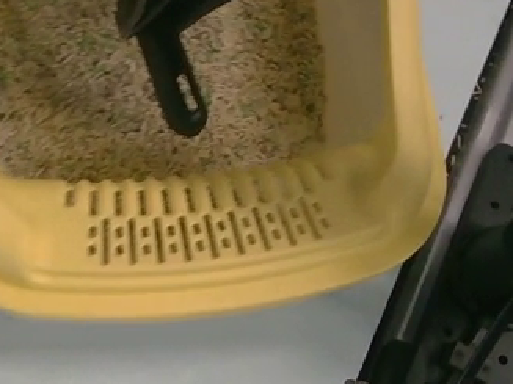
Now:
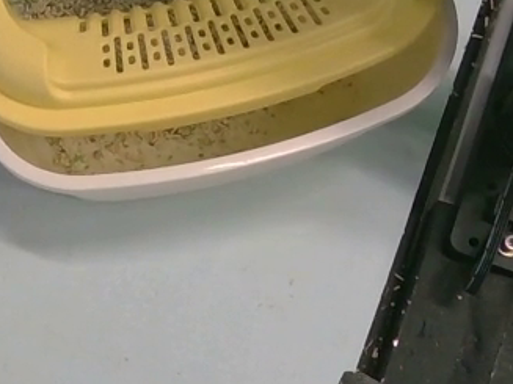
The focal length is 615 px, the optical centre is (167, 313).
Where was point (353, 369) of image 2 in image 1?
out of view
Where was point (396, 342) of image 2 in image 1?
out of view
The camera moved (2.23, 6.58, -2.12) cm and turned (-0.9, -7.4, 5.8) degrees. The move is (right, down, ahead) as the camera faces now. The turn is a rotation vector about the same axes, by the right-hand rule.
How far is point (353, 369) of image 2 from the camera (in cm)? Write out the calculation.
Same point in image 1: out of view, so can't triangulate
Estimated depth ≈ 38.3 cm
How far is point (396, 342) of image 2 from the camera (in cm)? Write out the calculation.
Same point in image 1: out of view, so can't triangulate
Estimated depth ≈ 37.4 cm
